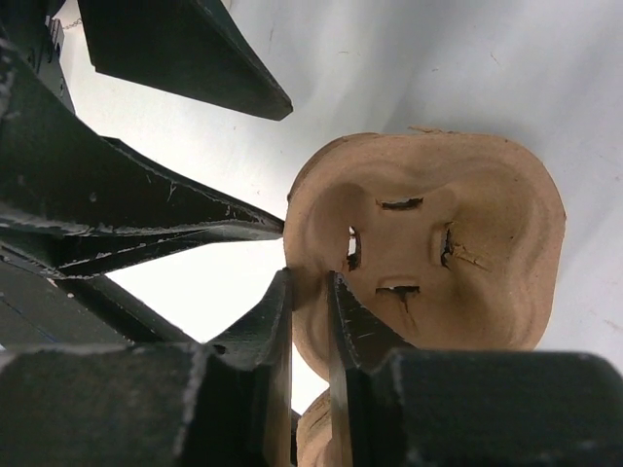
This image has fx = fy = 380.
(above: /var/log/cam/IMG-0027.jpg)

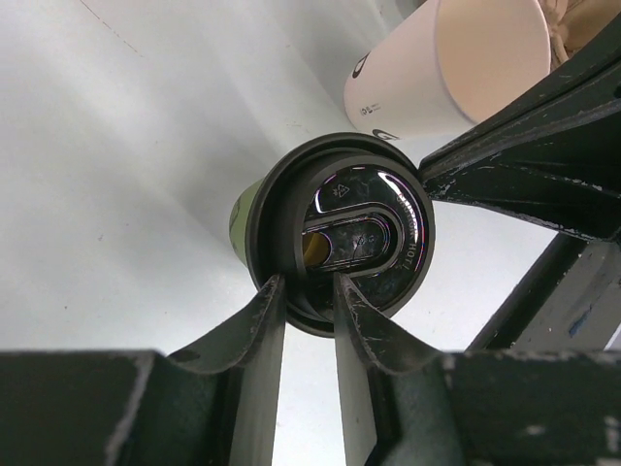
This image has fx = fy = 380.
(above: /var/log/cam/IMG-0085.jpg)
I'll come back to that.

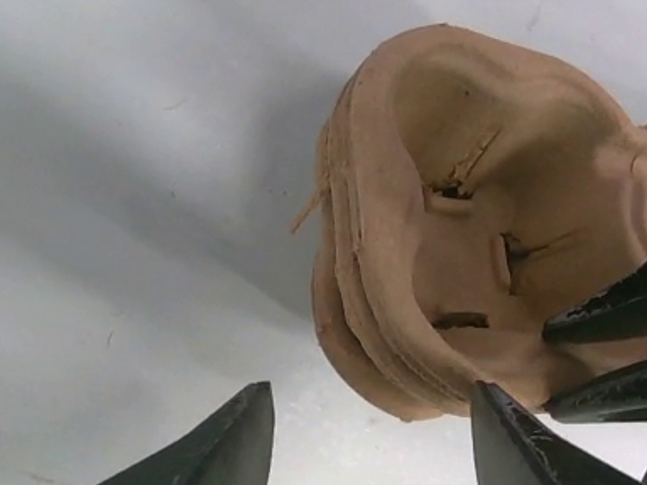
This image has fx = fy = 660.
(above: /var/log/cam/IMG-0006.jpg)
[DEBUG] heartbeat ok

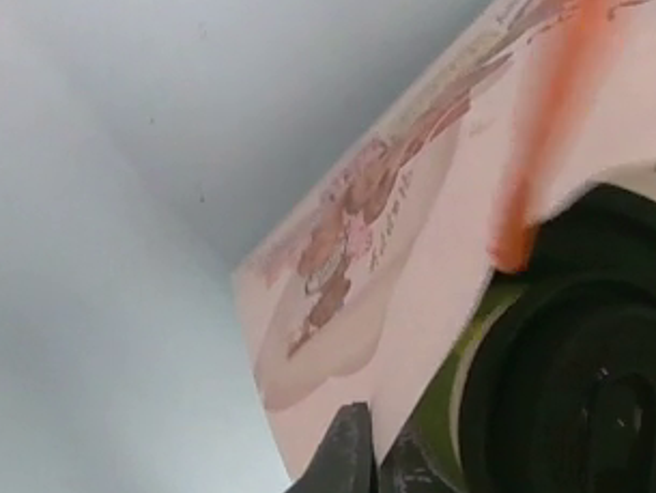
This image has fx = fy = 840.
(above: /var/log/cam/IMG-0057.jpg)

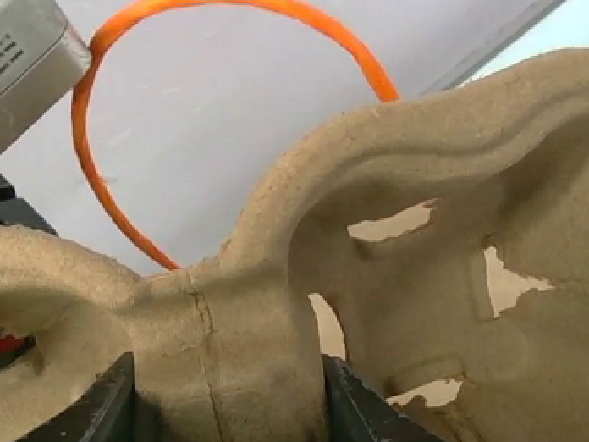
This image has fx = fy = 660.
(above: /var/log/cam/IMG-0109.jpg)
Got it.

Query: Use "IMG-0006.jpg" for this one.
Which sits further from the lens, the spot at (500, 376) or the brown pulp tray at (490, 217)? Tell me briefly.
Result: The brown pulp tray at (490, 217) is the farther one.
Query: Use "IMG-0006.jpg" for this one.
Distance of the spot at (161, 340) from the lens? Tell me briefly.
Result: I'd estimate 20.3 centimeters.
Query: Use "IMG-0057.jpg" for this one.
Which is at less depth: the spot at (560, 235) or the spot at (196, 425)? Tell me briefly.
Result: That's the spot at (560, 235).
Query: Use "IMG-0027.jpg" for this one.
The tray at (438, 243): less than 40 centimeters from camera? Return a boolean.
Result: True
